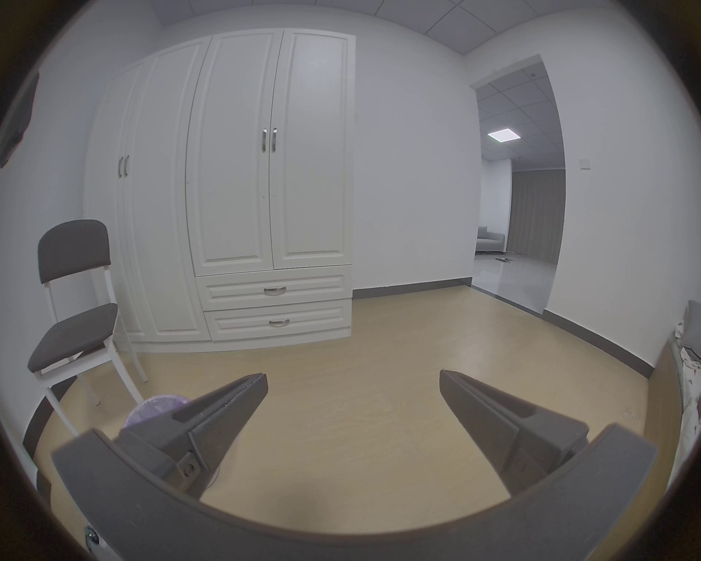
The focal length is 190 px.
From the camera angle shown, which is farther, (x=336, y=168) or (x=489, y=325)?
(x=489, y=325)

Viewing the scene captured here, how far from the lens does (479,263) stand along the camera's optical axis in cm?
338.2

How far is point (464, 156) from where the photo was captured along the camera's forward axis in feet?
5.19

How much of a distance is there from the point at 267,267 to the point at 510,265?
446.6 cm

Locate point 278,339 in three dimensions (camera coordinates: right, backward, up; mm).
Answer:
(-401, -995, -329)

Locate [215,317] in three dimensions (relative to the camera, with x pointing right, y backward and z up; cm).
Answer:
(-69.6, -84.4, -18.7)

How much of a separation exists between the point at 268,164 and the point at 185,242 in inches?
20.98

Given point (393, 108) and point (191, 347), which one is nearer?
point (191, 347)

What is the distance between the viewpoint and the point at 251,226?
0.78m

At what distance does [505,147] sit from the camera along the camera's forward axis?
3.30 m

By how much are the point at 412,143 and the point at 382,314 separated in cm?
148.8

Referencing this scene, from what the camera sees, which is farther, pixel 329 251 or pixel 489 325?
pixel 489 325

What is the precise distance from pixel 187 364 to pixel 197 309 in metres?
0.32

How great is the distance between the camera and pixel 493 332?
1.10 meters

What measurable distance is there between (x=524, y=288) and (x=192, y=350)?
337.0 cm

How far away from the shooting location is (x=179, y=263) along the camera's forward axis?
0.71m

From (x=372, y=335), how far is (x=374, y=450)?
70.2 centimetres

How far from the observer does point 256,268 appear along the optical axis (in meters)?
0.84

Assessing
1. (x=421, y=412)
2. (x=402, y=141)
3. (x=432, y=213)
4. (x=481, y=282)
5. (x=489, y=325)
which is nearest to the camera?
(x=421, y=412)

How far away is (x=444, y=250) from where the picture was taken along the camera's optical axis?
182.5 cm

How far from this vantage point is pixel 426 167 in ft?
4.93

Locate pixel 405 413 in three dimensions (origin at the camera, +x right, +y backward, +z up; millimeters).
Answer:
(209, -609, -501)

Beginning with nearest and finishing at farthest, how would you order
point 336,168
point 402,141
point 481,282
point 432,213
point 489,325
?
point 336,168 → point 489,325 → point 402,141 → point 432,213 → point 481,282
